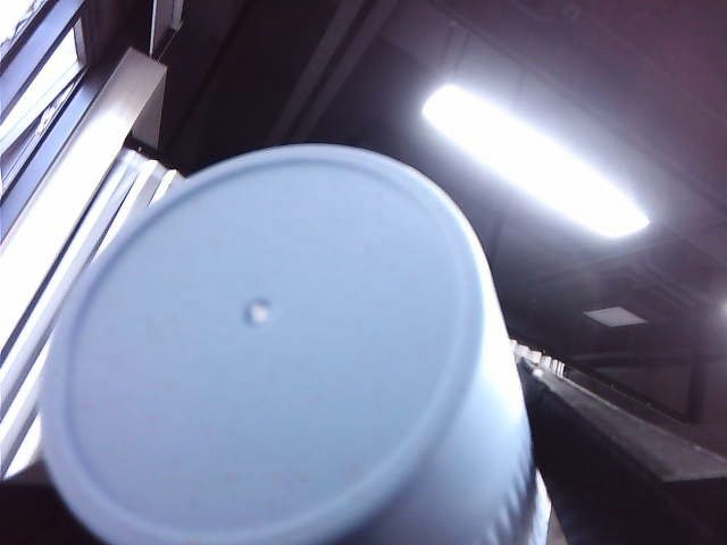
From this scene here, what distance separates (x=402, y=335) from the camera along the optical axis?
7.7 centimetres

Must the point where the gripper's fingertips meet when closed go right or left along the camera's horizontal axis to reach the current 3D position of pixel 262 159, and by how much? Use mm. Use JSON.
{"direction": "left", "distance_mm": 21}

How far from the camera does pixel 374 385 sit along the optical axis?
0.07m

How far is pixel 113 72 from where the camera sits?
2823 mm

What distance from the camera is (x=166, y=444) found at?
0.241 feet

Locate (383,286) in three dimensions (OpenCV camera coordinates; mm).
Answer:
(2, 2, 81)

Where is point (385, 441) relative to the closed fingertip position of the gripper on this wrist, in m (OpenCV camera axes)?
(0.002, -0.004, -0.063)

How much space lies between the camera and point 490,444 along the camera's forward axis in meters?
0.08

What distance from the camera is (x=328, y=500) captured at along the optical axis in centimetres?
6.7

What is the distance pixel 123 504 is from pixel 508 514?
2.44 inches

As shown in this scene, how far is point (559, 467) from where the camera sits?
4.63 inches

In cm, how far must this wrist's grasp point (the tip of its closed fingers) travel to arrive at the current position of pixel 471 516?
5.5

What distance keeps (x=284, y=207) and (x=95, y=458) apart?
0.160ft

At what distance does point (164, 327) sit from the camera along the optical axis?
84 millimetres

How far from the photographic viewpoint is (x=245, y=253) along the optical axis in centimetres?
8.9

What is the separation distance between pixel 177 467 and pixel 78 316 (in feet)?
0.11

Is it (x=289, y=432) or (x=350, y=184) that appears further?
(x=350, y=184)

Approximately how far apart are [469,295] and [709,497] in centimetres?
4.5

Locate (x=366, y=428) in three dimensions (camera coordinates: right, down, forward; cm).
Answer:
(-0.1, 2.1, 7.1)

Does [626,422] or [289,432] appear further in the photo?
[626,422]

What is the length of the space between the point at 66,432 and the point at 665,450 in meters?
0.09

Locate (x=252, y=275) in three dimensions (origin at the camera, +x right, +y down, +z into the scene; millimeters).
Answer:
(-20, 0, 86)

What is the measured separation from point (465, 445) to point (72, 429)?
0.190 ft

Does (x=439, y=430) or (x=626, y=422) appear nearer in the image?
(x=439, y=430)
